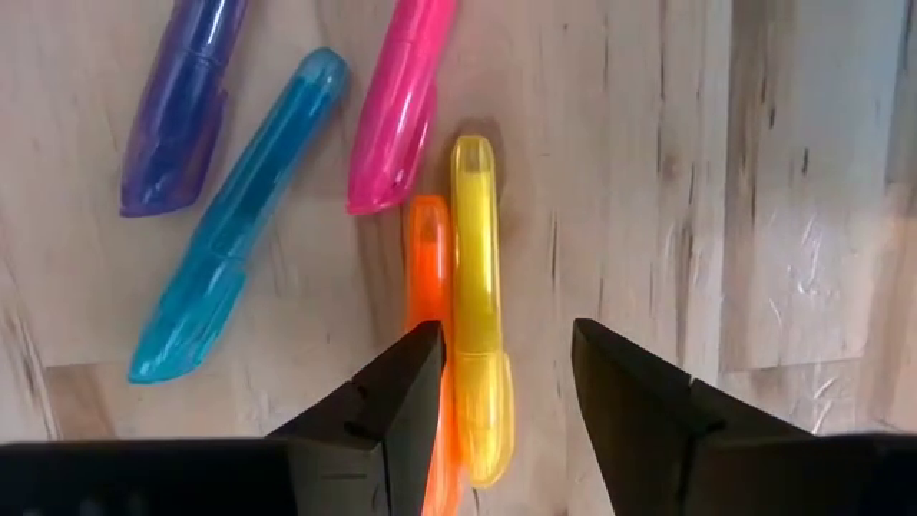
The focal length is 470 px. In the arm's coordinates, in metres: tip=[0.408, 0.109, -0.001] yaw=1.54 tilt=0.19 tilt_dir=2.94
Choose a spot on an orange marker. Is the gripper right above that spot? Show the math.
Orange marker: pixel (427, 273)
Where the gripper would land: (509, 329)
Error right in the picture ≈ -0.019 m
Error up in the picture ≈ 0.015 m
Picture right, in the arm's axes = (cos(yaw), sin(yaw)) = (cos(1.54), sin(1.54)) = (0.031, 1.000)
Picture up, in the arm's axes = (-sin(yaw), cos(yaw)) = (-1.000, 0.031)
Move = error right · picture right + error up · picture up = -0.019 · (0.031, 1.000) + 0.015 · (-1.000, 0.031) = (-0.016, -0.019) m
New position = tip + move = (0.408, 0.109) + (-0.016, -0.019) = (0.392, 0.090) m
Distance to move = √((-0.016)² + (-0.019)²) = 0.025 m
Lined up (within 0.02 m)? 0.025 ≥ 0.02, so no
